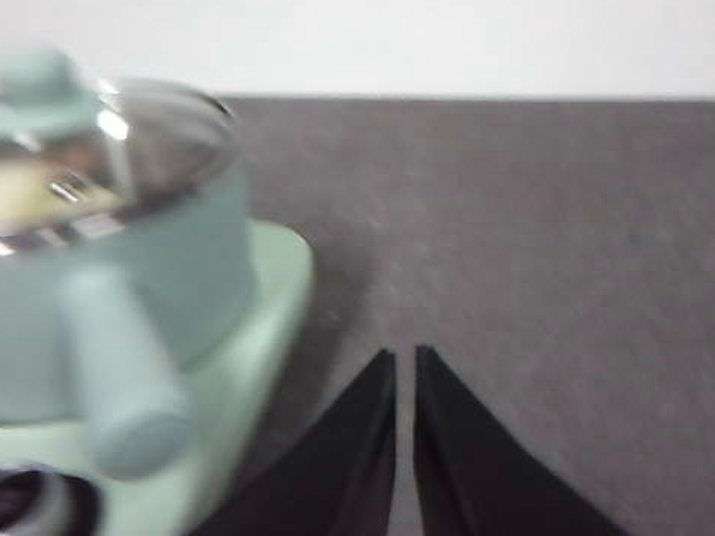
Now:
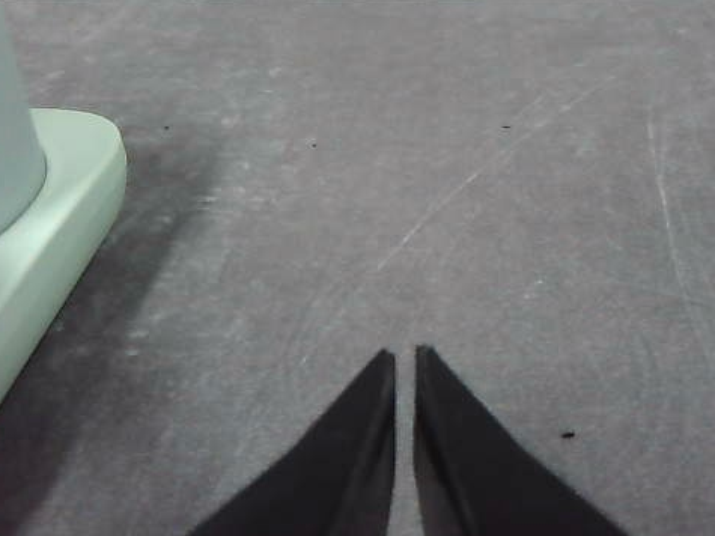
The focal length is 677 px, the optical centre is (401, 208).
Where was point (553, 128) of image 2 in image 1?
[678, 241]
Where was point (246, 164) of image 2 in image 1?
[397, 266]
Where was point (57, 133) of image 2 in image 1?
[261, 248]
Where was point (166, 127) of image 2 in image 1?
[324, 226]
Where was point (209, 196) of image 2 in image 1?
[368, 295]
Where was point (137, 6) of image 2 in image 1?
[289, 109]
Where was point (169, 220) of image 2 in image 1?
[336, 316]
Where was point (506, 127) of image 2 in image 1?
[633, 237]
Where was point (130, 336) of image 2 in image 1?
hidden
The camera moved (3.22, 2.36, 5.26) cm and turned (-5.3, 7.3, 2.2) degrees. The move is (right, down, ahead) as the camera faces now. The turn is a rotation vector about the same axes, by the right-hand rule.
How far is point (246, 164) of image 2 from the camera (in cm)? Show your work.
Match in image 1: (397, 266)
Lens distortion: small
Corrected for the turn = (397, 266) rotated by (5.3, -7.3, -2.2) degrees = (311, 205)
Disparity in x = 311 - 246 = 65 px
Pixels from centre = 311 - 401 = -90 px
Depth = (focal length * move right - pixels from centre * move ahead) / disparity = (677 * 3.22 - (-90) * 5.26) / 65 = (2179.94 - (-473.4)) / 65 = 2653.34 / 65 = 40.8 cm
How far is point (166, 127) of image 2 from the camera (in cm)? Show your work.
Match in image 1: (324, 226)
Lens distortion: small
Corrected for the turn = (324, 226) rotated by (5.3, -7.3, -2.2) degrees = (234, 168)
Disparity in x = 234 - 166 = 68 px
Pixels from centre = 234 - 401 = -167 px
Depth = (focal length * move right - pixels from centre * move ahead) / disparity = (677 * 3.22 - (-167) * 5.26) / 68 = (2179.94 - (-878.42)) / 68 = 3058.36 / 68 = 45.0 cm
